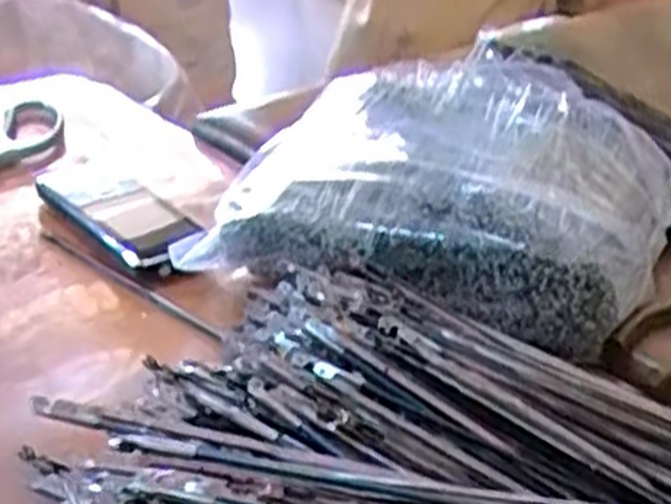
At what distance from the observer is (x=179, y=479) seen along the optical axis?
0.318 metres

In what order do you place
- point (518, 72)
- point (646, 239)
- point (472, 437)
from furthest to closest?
point (518, 72)
point (646, 239)
point (472, 437)

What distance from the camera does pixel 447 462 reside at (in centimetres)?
33.9

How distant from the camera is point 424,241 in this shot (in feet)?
1.561

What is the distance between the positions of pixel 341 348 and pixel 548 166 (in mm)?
188

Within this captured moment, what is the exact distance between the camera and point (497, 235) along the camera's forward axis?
0.460m

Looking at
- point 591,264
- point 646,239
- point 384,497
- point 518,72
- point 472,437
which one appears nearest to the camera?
point 384,497

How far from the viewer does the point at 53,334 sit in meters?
0.469

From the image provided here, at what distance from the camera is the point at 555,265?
17.82 inches

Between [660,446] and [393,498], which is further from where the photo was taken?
[660,446]

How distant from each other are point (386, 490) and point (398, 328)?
0.085 m

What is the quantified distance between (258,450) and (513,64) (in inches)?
15.71

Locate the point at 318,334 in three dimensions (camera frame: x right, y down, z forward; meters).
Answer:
(-0.007, 0.033, 0.381)

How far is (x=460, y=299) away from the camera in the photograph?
0.477m

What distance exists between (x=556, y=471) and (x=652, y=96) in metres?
0.718

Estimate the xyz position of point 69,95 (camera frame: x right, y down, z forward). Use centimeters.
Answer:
(-19.7, -11.6, 69.4)

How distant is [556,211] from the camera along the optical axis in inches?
18.01

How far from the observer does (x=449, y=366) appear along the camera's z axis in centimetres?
37.7

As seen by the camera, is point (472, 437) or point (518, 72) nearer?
point (472, 437)

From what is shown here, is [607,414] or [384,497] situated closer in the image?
[384,497]

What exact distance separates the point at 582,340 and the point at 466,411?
0.134m

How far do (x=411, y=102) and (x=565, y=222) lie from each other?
159 mm

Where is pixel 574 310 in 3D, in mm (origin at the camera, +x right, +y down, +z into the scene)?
(116, 29, 461)
